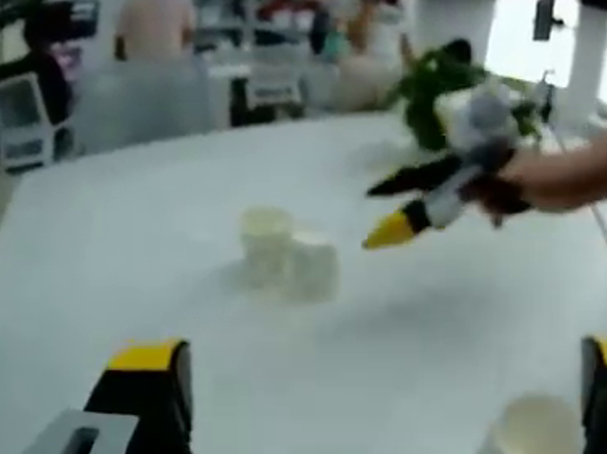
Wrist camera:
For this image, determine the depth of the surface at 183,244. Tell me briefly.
Approximately 532 millimeters.
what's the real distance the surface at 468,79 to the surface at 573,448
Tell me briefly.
roughly 748 millimeters
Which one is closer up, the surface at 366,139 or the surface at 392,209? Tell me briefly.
Closer: the surface at 392,209
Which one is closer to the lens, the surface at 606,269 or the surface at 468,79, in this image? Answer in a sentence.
The surface at 606,269 is nearer.
